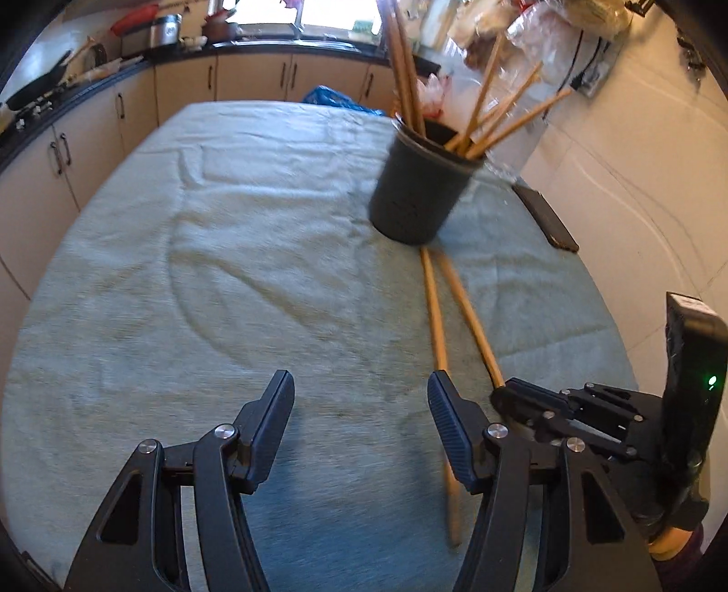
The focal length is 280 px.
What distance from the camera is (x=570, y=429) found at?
0.369 feet

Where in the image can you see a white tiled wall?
(637, 205)

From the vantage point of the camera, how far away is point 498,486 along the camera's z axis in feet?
0.179

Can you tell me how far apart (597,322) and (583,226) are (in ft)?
1.040

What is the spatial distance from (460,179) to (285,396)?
0.637ft

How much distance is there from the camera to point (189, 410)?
0.128 metres

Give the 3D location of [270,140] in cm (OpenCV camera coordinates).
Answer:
(-12.3, -22.1, 31.9)

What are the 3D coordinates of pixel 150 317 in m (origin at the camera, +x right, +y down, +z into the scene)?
(-0.143, 0.010, 0.149)

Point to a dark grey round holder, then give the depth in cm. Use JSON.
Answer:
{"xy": [419, 200], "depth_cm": 21.4}

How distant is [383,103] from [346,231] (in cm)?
132.6

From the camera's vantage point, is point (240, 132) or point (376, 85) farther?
point (376, 85)

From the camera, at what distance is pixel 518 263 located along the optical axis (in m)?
0.291

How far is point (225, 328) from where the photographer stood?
0.163 m

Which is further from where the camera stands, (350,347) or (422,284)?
(422,284)

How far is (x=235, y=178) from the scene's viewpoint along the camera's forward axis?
0.253m

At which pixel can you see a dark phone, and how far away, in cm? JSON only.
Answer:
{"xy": [546, 218], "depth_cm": 38.5}

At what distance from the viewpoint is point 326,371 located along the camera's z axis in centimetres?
16.5

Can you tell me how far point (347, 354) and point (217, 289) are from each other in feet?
0.330

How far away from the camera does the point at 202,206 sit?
0.218 m
